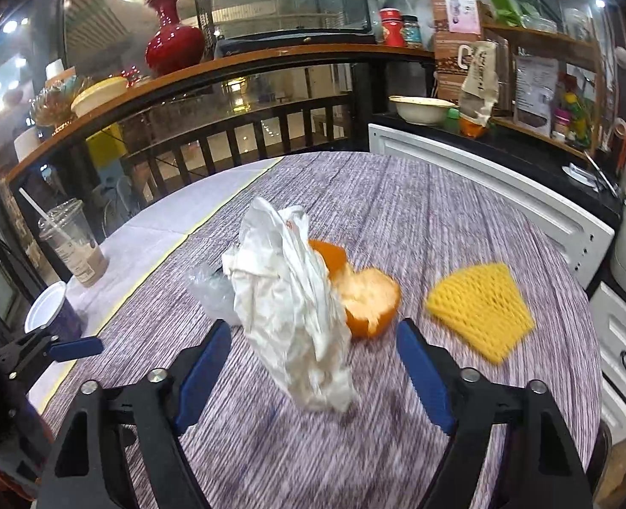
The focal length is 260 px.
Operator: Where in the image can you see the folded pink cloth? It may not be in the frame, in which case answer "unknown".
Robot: unknown
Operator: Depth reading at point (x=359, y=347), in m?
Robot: 0.196
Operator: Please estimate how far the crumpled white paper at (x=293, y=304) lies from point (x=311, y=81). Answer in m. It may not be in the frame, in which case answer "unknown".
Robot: 1.438
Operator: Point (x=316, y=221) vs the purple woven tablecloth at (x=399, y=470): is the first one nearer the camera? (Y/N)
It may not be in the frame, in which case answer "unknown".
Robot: N
